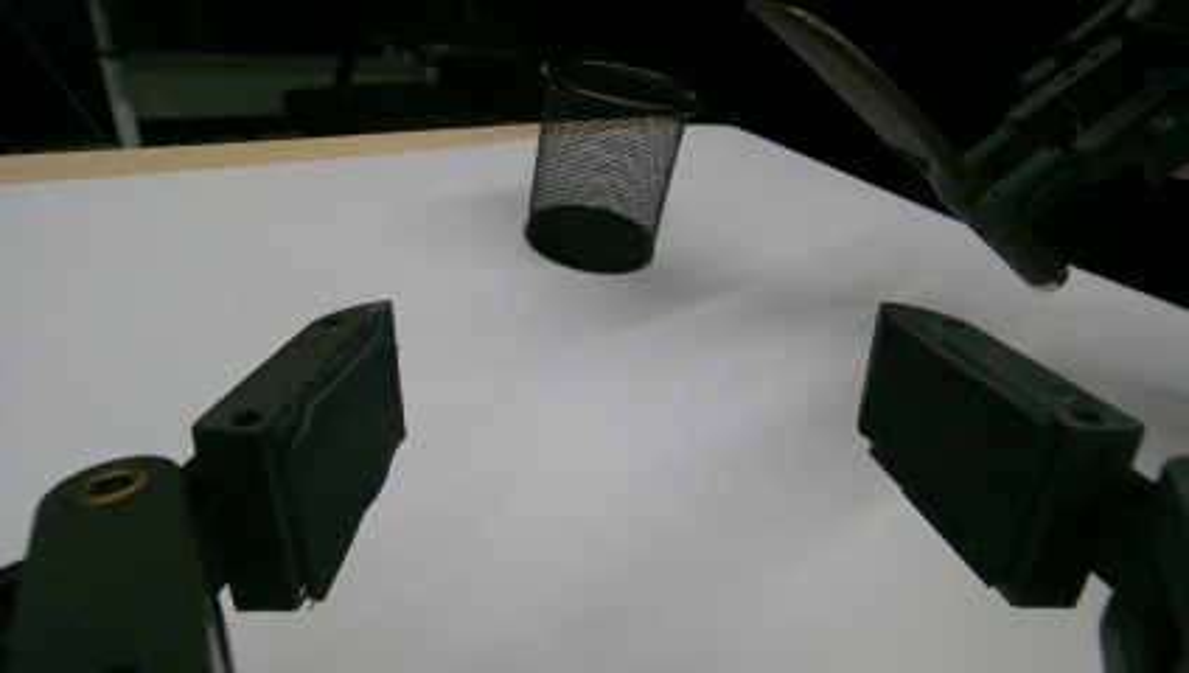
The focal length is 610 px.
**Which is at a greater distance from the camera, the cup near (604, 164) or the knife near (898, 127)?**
The cup.

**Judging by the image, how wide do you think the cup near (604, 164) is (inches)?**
3.0in.

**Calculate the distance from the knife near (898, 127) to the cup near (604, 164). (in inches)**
5.6in.

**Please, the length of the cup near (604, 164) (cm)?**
12.8cm.

